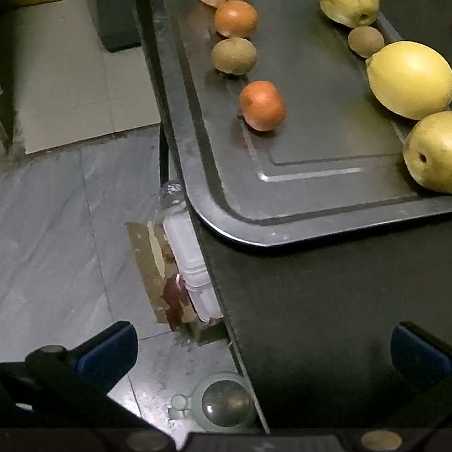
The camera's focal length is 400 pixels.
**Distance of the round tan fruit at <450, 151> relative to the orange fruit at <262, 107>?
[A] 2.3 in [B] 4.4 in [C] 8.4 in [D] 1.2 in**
B

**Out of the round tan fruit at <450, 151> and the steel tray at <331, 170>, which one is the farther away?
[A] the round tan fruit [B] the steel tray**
B

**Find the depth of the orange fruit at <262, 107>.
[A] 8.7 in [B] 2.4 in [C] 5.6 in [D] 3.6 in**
A

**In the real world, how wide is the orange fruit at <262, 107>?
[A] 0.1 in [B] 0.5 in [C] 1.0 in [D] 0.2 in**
C

